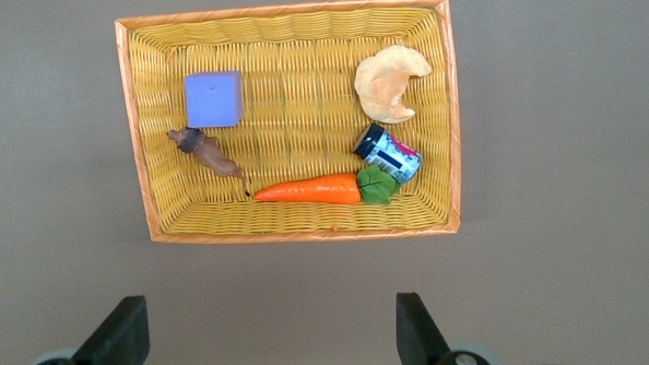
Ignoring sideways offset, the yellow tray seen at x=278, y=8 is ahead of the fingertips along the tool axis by 13.4 inches.
